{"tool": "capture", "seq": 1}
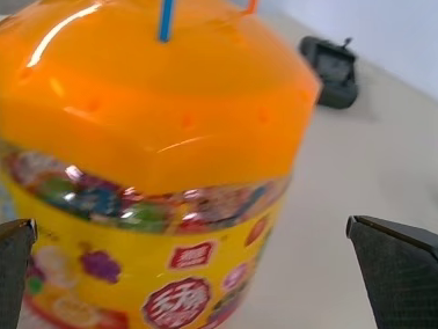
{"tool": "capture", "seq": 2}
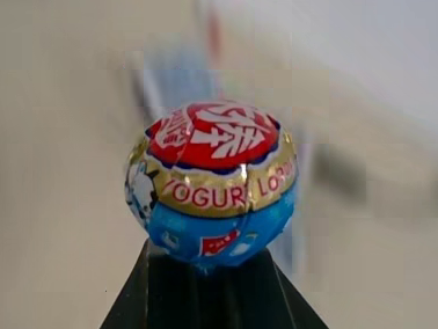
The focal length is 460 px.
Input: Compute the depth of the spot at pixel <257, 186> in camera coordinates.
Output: The scene depth at the spot at pixel <257, 186> is 6.9 cm.
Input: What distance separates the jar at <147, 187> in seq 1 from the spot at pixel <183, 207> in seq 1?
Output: The distance separating the jar at <147, 187> in seq 1 and the spot at pixel <183, 207> in seq 1 is roughly 1.4 cm.
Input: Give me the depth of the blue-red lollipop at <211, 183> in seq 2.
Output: The depth of the blue-red lollipop at <211, 183> in seq 2 is 6.8 cm.
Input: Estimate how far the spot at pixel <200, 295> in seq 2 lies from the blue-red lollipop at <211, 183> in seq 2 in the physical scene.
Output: From the blue-red lollipop at <211, 183> in seq 2 to the spot at pixel <200, 295> in seq 2 it is 1.8 cm.
